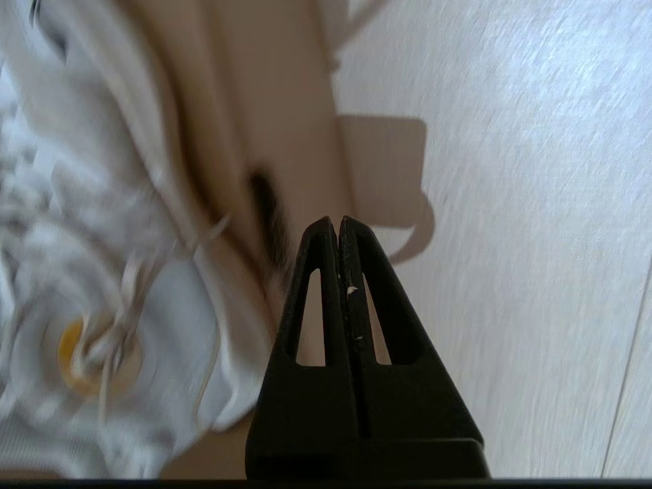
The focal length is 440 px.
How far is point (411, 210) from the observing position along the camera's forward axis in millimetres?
229

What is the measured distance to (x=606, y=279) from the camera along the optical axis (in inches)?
8.79

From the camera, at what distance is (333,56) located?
201mm

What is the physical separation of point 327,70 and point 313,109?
0.062ft

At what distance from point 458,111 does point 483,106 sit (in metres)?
0.010

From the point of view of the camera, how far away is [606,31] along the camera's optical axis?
176mm

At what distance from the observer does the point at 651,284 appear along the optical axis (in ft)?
0.722

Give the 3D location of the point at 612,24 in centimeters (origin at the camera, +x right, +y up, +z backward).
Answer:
(11.0, 8.5, -17.5)

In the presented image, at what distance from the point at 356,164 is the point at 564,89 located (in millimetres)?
94

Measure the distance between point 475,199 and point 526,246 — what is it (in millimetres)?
36

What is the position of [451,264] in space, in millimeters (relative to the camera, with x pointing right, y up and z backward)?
(67, -11, -238)

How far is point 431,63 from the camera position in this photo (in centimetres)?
19.5

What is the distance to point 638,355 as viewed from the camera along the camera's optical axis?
24.0 cm

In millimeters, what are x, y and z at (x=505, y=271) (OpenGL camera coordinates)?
(93, -14, -233)

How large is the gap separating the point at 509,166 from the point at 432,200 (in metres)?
0.038

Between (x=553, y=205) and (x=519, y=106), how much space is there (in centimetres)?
5.0

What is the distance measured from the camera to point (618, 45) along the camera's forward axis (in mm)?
177

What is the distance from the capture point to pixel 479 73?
0.634 feet
